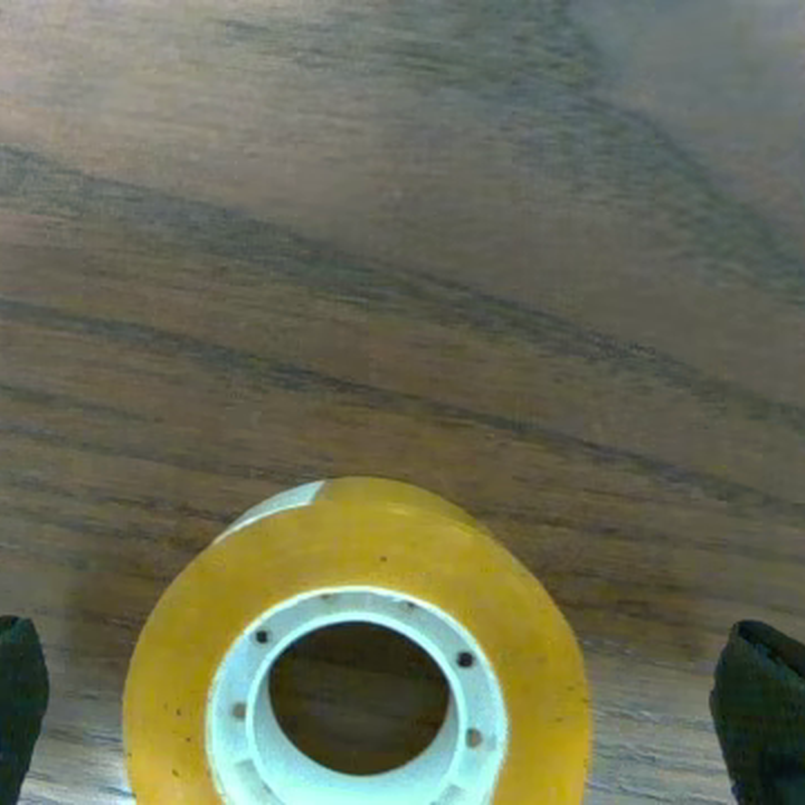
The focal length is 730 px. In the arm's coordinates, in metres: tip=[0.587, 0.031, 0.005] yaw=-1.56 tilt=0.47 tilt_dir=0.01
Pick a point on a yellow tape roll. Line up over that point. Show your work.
Yellow tape roll: at (356, 548)
Going straight down, the gripper lands at: (367, 639)
Gap right in the image ≈ -0.002 m
Gap up in the image ≈ 0.017 m
Image right, in the arm's axes = (cos(yaw), sin(yaw)) = (cos(-1.56), sin(-1.56)) = (0.011, -1.000)
Image up, in the arm's axes = (-sin(yaw), cos(yaw)) = (1.000, 0.011)
Move = gap right · image right + gap up · image up = -0.002 · (0.011, -1.000) + 0.017 · (1.000, 0.011) = (0.017, 0.002) m
New position = tip + move = (0.587, 0.031) + (0.017, 0.002) = (0.604, 0.033) m
Distance to move = √(0.017² + 0.002²) = 0.017 m
Already lined up (within 0.02 m)? 0.017 < 0.02, so yes
